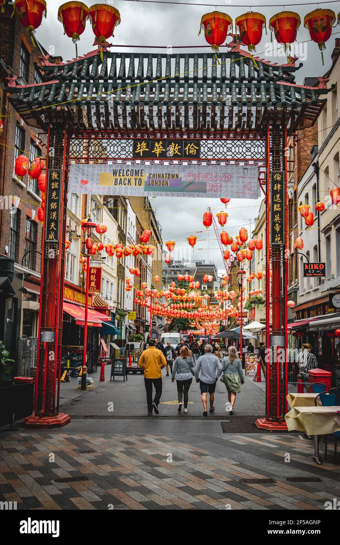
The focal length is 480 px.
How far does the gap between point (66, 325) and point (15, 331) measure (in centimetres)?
980

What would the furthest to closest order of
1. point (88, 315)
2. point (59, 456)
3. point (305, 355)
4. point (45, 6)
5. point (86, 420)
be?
point (88, 315)
point (305, 355)
point (86, 420)
point (45, 6)
point (59, 456)

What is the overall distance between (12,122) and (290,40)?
12477 millimetres

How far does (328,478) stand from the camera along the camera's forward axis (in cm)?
700

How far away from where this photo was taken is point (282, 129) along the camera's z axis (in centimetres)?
1162

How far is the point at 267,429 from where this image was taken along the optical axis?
10.9 metres

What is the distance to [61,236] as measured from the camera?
11.6 meters

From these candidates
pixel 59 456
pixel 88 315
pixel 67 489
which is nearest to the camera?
pixel 67 489

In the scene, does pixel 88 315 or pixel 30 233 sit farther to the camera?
pixel 88 315

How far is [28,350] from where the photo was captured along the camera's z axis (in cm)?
1902

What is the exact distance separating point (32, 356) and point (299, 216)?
1911 centimetres

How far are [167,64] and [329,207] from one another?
12142mm

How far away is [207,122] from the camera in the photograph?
1154 centimetres

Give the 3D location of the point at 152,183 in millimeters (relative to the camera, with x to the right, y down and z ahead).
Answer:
(-437, -2227, 12039)

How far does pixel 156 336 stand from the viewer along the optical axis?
184ft

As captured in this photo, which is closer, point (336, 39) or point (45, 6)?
point (45, 6)

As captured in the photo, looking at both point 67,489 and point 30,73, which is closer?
point 67,489

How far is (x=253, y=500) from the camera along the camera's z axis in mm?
5969

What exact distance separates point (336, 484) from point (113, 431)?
5373mm

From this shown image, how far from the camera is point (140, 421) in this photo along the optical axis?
39.2 ft

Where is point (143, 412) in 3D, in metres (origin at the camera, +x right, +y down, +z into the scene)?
(-0.73, 3.92, 13.41)

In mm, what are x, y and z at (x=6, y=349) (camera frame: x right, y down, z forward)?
(-6323, 2991, 18547)

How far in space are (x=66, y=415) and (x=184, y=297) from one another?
38202 mm
